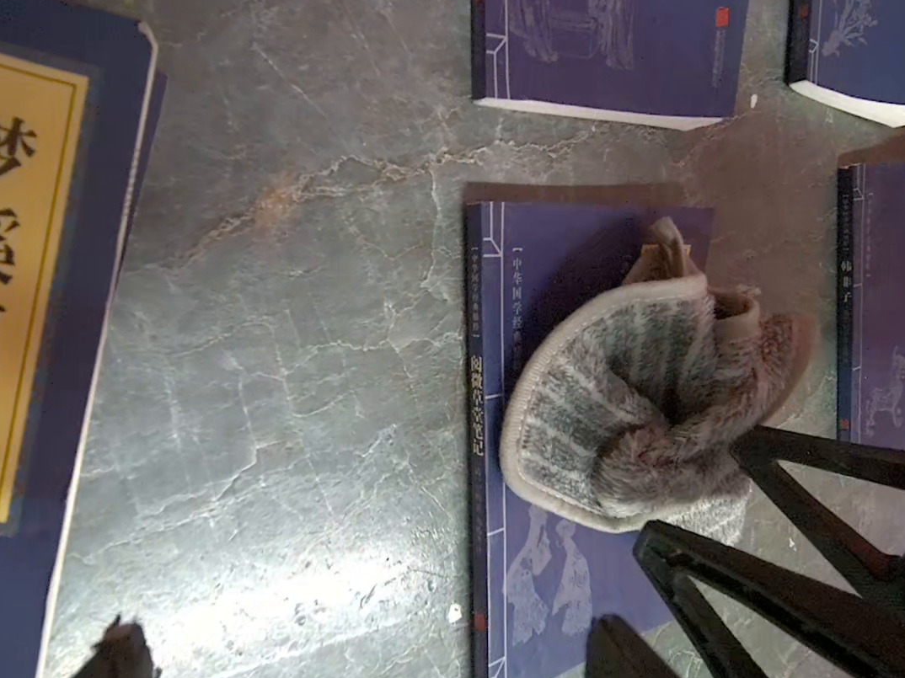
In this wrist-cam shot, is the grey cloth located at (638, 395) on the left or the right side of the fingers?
right
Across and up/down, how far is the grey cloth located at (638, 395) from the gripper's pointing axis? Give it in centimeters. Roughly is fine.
right 11 centimeters; down 5 centimeters
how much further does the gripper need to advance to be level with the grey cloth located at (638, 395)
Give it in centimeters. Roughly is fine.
14 centimeters
